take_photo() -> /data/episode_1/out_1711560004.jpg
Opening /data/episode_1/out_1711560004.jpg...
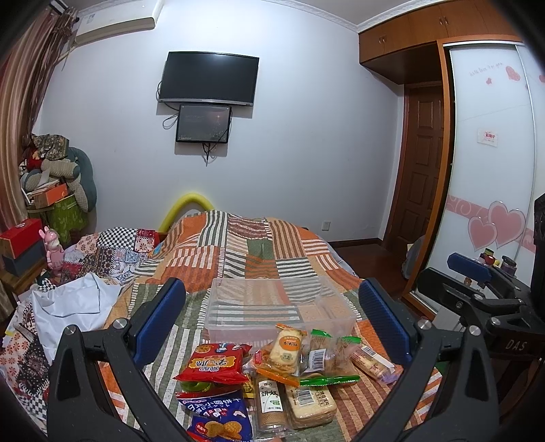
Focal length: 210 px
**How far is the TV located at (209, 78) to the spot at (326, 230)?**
About 177 cm.

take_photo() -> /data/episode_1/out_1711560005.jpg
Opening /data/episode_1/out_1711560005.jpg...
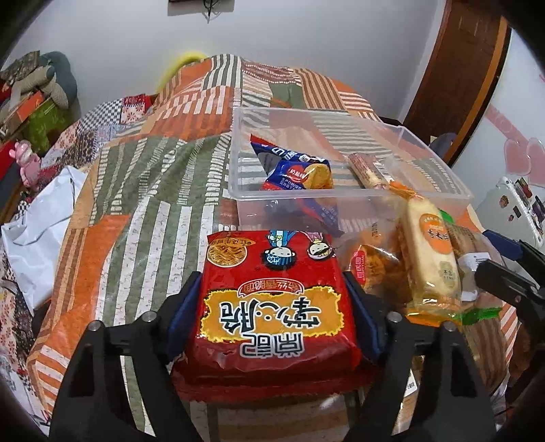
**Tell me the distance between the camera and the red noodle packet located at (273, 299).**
About 9 cm.

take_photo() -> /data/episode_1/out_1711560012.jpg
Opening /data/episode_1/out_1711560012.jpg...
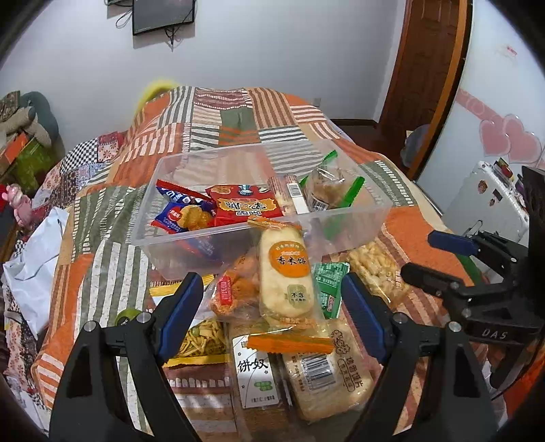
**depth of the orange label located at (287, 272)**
About 13 cm.

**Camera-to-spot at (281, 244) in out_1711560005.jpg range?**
About 12 cm.

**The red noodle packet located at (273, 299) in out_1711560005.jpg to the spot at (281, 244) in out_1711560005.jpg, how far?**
About 4 cm.

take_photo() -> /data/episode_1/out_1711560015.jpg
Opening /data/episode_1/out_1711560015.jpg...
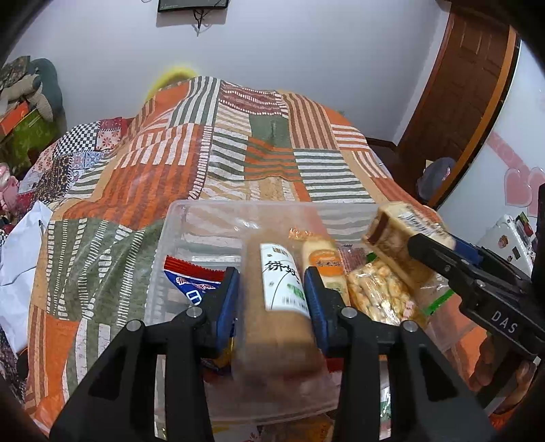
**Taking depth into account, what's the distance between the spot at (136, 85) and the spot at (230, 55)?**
About 63 cm.

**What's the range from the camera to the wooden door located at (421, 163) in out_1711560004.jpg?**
About 172 cm.

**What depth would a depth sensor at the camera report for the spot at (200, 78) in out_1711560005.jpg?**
About 45 cm.

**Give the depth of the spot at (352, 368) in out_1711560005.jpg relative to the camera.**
About 7 cm.

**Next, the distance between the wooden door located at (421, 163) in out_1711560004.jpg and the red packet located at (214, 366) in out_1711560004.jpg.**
About 233 cm.

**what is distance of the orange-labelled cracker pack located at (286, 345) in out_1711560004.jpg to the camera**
About 24 cm.

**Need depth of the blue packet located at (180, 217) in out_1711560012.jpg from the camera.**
About 19 cm.

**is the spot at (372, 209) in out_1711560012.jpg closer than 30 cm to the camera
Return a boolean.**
True

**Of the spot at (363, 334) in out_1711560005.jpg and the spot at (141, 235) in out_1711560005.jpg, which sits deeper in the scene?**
The spot at (141, 235) in out_1711560005.jpg.

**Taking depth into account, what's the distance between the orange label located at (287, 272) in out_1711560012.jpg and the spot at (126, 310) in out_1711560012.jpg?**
About 16 cm.

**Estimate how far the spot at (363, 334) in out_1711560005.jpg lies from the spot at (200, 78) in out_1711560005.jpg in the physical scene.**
About 62 cm.

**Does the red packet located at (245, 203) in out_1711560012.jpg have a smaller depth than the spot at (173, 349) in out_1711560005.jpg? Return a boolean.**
False

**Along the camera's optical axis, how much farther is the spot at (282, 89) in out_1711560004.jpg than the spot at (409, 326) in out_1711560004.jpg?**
About 143 cm.

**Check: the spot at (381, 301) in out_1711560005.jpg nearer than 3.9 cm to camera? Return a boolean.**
False

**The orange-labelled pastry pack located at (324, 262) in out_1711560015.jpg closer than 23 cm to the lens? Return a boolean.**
True

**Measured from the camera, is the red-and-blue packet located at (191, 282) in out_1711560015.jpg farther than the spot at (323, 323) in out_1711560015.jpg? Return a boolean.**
True

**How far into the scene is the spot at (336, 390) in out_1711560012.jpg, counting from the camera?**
About 10 cm.

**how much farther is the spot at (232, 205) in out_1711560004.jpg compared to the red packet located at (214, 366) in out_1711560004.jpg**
About 149 cm.

